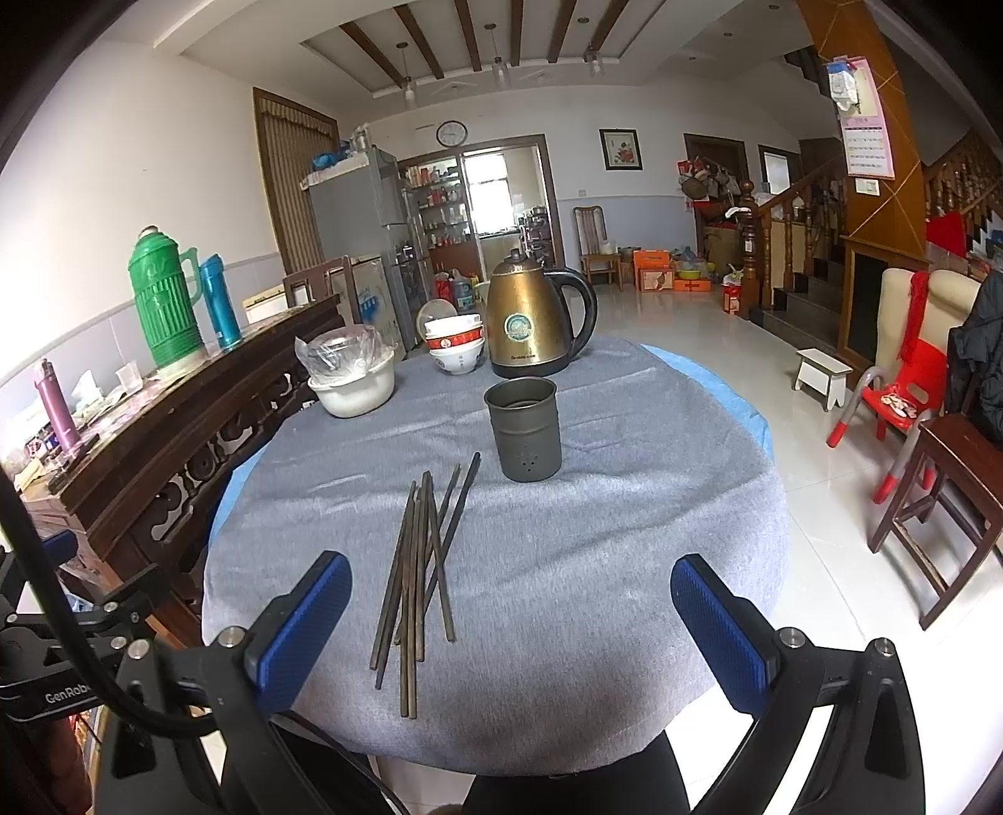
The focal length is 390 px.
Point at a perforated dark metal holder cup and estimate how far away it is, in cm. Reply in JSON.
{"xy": [534, 420], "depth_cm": 40.6}
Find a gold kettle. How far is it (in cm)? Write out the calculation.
Position in the image: (531, 340)
Endpoints: (485, 309), (595, 324)
Apparent span = √((595 - 485)² + (324 - 309)²) = 111 px
Real span ≈ 20.7 cm
Distance from the camera = focal length · real span / apparent span = 390 · 20.7 / 111 = 72.7 cm
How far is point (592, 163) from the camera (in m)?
3.697
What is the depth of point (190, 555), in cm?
45.9
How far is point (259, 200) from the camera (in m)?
1.821
